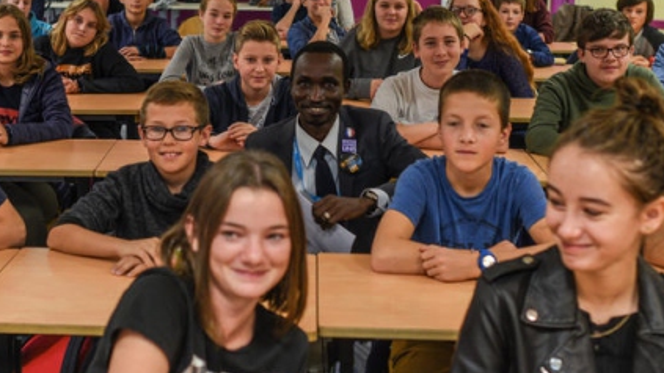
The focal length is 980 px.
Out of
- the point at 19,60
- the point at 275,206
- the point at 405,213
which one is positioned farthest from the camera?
the point at 19,60

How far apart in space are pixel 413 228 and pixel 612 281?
2.94ft

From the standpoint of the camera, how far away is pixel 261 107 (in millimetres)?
4086

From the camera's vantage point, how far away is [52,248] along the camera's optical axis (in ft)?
8.67

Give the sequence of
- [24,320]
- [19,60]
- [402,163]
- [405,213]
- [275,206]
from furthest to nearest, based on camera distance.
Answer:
[19,60], [402,163], [405,213], [24,320], [275,206]

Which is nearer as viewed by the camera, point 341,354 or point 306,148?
point 341,354

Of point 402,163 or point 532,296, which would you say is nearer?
point 532,296

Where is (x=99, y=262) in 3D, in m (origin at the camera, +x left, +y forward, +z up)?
(0.61, 2.57, -0.20)

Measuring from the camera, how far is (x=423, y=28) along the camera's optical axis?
14.1 ft

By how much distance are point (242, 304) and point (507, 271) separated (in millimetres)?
469

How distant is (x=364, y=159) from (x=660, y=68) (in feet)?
9.59

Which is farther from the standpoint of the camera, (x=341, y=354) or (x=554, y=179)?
(x=341, y=354)

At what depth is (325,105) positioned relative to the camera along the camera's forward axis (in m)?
3.27

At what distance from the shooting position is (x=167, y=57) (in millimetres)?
6493

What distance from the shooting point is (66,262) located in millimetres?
2568

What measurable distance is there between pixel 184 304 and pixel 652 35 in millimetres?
5671

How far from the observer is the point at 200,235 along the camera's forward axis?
1666 mm

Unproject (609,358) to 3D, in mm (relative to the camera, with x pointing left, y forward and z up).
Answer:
(-481, 1770, -295)

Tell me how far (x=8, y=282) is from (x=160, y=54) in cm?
428

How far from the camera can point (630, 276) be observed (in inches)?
69.1

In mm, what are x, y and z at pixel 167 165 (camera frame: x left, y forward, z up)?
(461, 2725, 60)

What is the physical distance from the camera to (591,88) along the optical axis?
3924mm

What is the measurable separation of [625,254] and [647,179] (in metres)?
0.14
